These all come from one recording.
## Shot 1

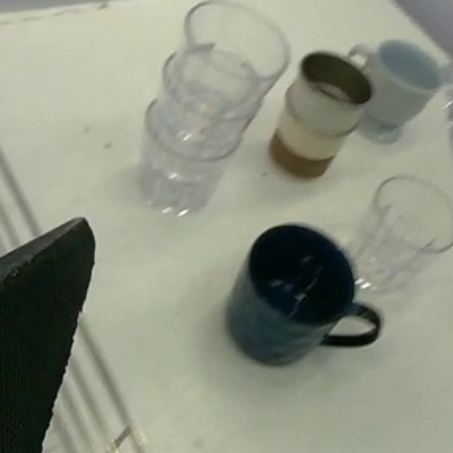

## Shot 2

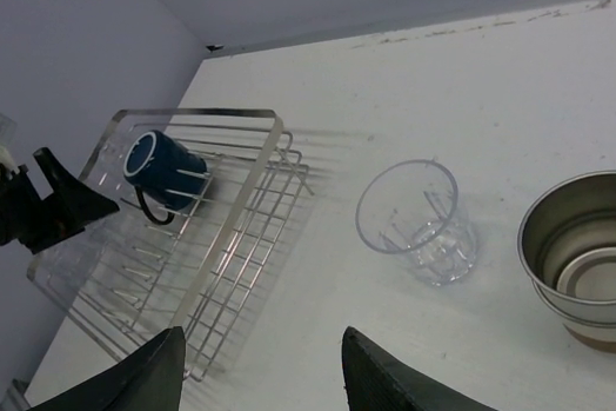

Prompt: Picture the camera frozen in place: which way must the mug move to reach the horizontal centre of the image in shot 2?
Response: Right.

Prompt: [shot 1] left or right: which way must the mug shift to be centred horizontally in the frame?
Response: Left.

